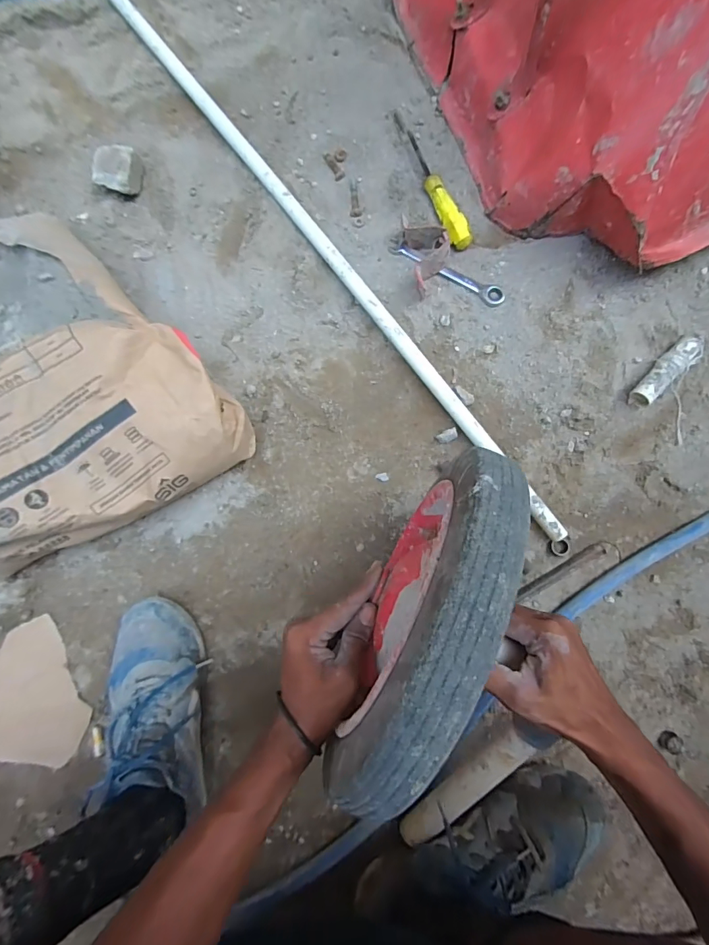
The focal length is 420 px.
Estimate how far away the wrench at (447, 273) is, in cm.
56.0
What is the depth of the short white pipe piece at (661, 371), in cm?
52.8
